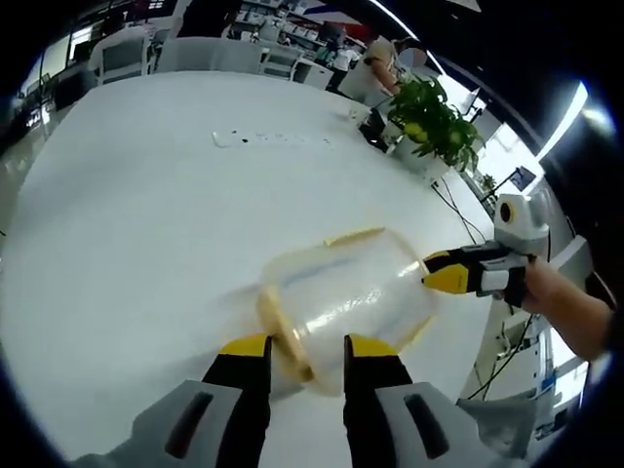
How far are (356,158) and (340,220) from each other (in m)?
0.244

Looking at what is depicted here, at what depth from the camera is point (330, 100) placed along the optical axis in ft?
2.446

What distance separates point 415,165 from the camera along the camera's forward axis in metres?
0.600

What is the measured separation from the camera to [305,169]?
34.3 cm

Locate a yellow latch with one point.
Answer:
(282, 336)

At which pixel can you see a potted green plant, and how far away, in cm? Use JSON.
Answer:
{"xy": [430, 123], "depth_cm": 47.6}

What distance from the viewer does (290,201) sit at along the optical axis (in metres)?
0.283

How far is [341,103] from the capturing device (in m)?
0.795

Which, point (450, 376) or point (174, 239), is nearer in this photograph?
point (174, 239)

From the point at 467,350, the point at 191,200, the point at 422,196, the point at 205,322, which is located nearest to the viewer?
the point at 205,322

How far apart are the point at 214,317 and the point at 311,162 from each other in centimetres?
30.8

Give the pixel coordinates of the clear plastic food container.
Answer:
(347, 292)

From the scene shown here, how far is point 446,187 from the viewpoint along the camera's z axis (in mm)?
771

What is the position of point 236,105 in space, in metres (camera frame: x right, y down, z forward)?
(-0.174, -0.326, 0.395)

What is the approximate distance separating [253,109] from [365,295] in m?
0.470

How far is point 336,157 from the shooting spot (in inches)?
16.60

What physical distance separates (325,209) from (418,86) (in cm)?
57.6

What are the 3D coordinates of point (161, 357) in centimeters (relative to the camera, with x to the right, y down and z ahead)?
(-12.5, 9.8, 12.0)

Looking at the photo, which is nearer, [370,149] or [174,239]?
[174,239]

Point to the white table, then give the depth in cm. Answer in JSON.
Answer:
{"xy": [146, 214], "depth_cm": 18.0}

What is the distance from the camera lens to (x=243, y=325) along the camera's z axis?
0.559ft
